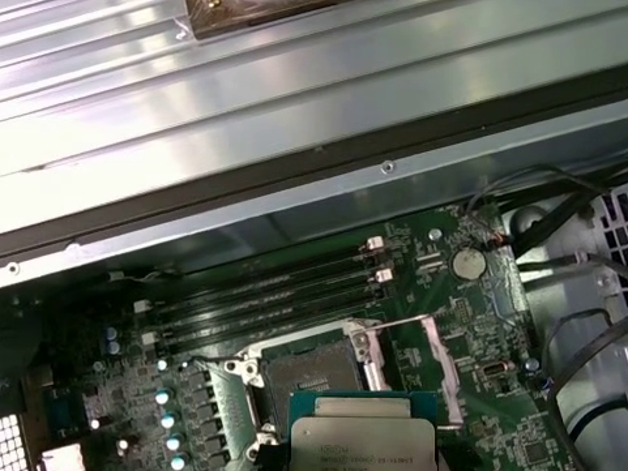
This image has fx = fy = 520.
<question>I'm trying to figure out how much farther back the spot at pixel column 627, row 34 is than the spot at pixel column 426, row 369. Any idea?
a: 1.9 inches b: 3.0 inches c: 4.7 inches</question>
<answer>a</answer>
<question>Is the spot at pixel column 208, row 244 nearer to the point the photo was taken from than the spot at pixel column 387, row 235?
a: Yes b: No</question>
<answer>a</answer>
<question>How far away from the viewer does the spot at pixel column 234, row 368 sit?
a: 12.7 inches b: 24.7 inches</question>
<answer>a</answer>
